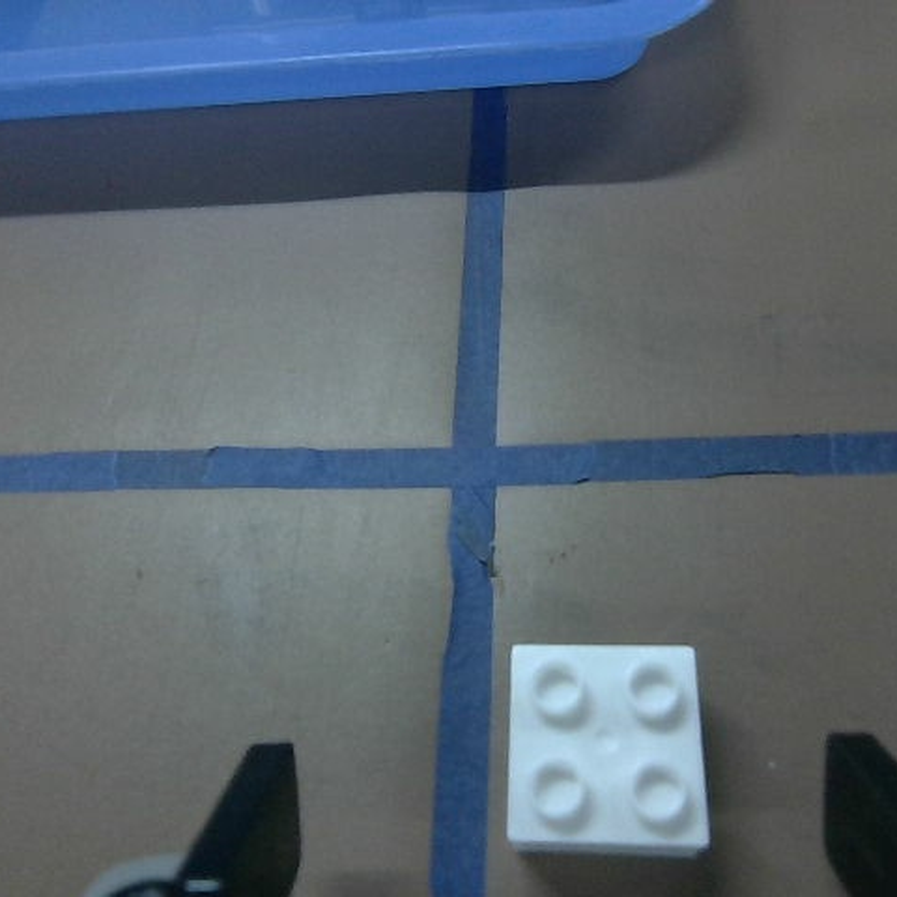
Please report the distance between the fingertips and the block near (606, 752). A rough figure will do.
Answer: 0.02 m.
